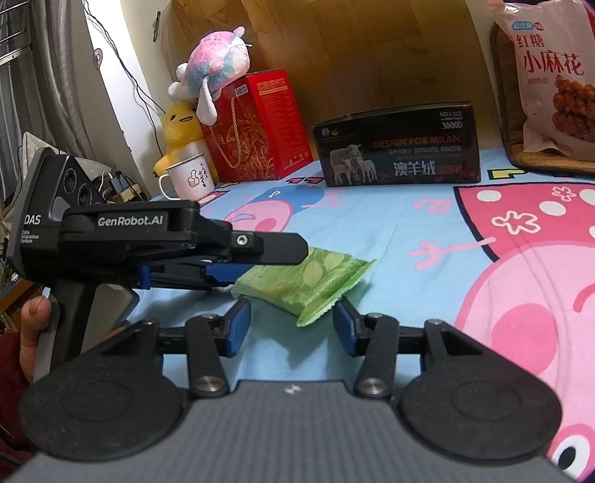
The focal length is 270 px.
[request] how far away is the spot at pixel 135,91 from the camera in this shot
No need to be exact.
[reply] 71 centimeters.
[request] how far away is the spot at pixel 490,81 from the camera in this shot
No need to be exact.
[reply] 30 centimeters.
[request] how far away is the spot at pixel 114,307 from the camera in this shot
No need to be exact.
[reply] 14 centimeters.
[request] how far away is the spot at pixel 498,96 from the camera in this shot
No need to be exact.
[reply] 30 centimeters.
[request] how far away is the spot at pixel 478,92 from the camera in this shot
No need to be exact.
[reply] 32 centimeters.
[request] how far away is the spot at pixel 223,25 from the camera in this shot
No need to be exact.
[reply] 49 centimeters.
